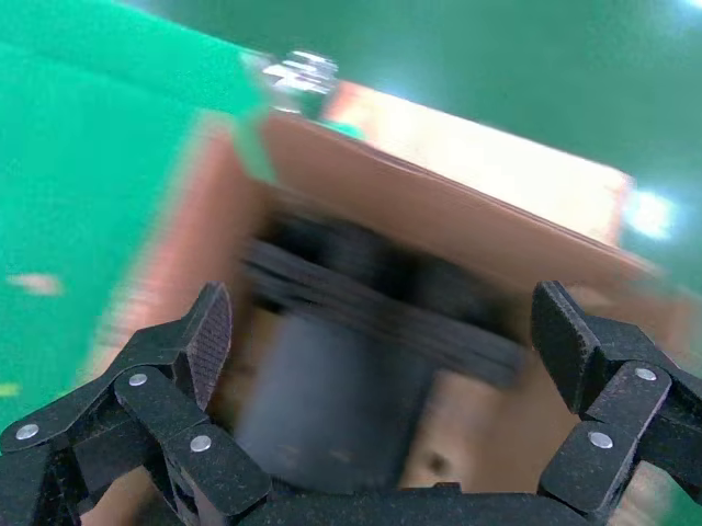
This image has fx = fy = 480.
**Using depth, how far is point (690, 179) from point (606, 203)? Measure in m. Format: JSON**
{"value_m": 0.088}

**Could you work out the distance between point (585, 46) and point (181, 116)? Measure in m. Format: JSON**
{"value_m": 0.408}

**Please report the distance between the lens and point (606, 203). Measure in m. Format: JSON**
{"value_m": 0.461}

